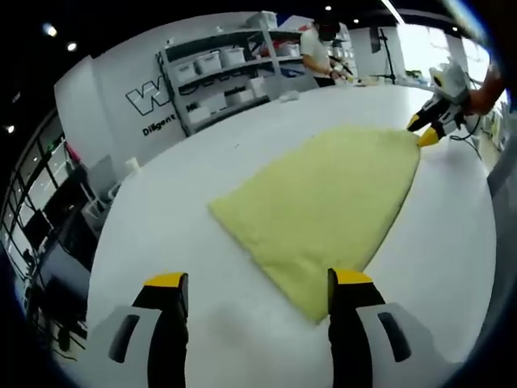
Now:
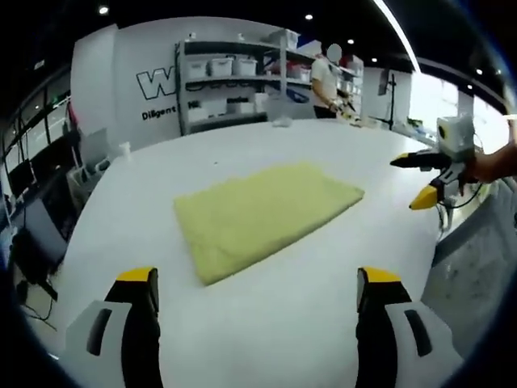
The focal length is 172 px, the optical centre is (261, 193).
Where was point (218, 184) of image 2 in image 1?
[249, 167]
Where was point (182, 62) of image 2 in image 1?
[168, 70]
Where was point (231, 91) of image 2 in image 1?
[225, 84]
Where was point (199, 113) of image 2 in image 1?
[201, 113]
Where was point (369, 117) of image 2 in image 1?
[370, 76]
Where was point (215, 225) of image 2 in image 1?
[263, 211]
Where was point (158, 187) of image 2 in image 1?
[179, 189]
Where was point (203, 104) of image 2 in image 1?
[201, 104]
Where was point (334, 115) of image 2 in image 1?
[333, 83]
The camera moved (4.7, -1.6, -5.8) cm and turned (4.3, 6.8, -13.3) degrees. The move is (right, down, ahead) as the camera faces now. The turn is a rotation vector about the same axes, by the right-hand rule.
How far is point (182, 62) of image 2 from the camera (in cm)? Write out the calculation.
Match in image 1: (168, 70)
Lens distortion: too large to triangulate
Depth by eye ≈ 139.3 cm
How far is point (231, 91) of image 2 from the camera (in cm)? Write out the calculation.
Match in image 1: (225, 84)
Lens distortion: too large to triangulate
Depth by eye ≈ 248.0 cm
